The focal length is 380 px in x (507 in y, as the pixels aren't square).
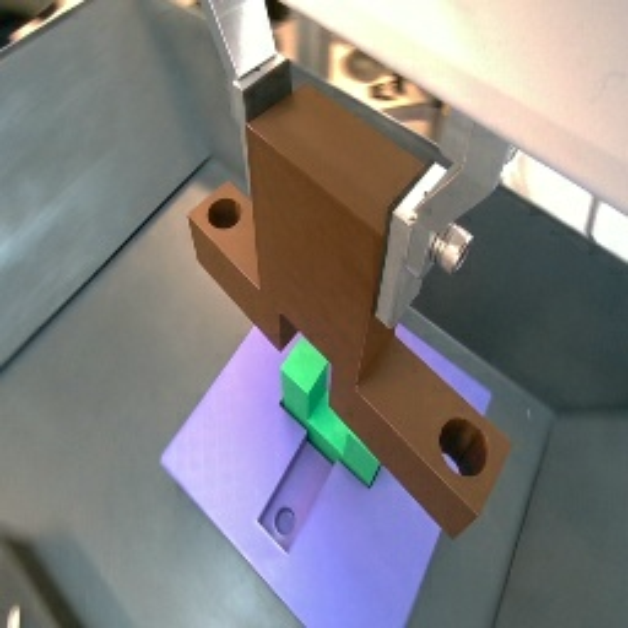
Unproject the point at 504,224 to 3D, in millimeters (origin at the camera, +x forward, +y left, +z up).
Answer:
(377, -195, 66)

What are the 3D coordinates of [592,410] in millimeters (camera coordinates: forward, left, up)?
(397, -299, -77)

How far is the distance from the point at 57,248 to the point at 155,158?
0.525ft

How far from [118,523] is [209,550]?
95mm

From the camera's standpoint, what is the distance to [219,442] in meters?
0.357

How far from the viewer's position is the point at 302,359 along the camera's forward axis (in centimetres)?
33.4

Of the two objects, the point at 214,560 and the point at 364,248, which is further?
the point at 214,560

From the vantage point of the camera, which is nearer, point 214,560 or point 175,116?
point 214,560

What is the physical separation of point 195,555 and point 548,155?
39.0 cm

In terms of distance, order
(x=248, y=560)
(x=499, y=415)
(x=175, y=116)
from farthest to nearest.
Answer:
(x=175, y=116) → (x=499, y=415) → (x=248, y=560)

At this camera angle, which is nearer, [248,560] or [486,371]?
[248,560]

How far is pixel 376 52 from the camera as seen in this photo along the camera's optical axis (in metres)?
0.080

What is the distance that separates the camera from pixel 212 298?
48.7 centimetres

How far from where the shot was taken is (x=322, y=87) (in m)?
0.432

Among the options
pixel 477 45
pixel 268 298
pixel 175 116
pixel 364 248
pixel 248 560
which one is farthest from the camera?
pixel 175 116

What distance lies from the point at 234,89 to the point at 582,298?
36.5 cm

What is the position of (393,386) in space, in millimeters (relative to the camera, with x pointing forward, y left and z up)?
(168, -38, -24)

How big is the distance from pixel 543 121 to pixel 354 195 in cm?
5.9

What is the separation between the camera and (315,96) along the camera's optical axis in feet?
0.464

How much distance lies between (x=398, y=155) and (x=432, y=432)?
0.086 meters

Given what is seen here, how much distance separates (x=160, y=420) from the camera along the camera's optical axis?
421mm

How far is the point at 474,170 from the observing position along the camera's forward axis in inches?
3.68

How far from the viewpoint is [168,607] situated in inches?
13.77
